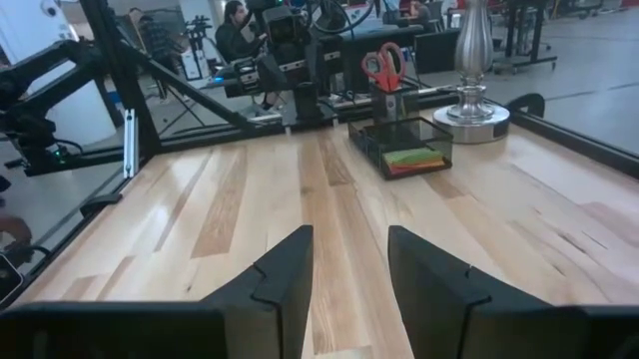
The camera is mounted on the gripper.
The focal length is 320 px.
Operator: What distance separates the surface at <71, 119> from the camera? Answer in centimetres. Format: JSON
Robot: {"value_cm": 358.2}
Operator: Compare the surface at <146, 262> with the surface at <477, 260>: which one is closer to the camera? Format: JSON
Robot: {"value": "surface at <477, 260>"}
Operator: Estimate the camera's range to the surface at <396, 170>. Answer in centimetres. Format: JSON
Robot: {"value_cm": 46.9}
